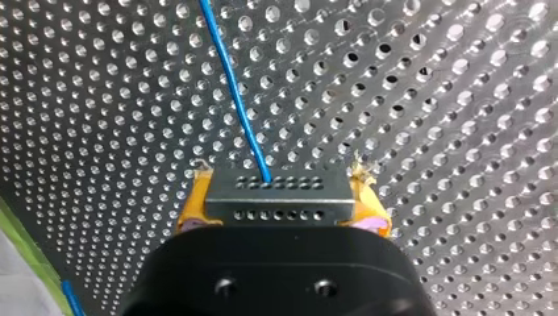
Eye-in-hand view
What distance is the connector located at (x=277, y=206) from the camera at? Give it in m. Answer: Maybe 0.112 metres.
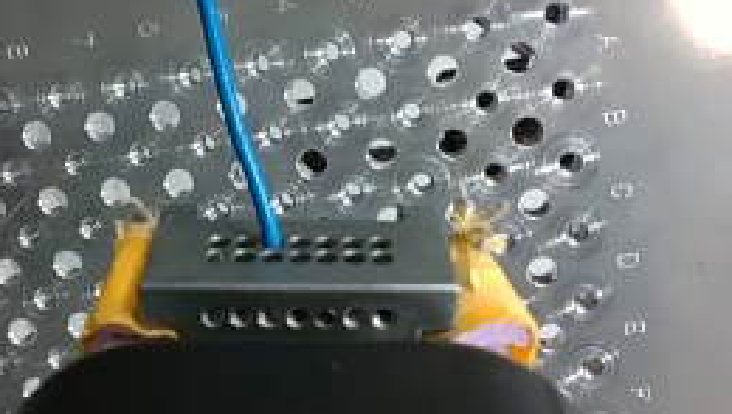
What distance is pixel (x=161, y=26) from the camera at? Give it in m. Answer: Maybe 0.237 metres.
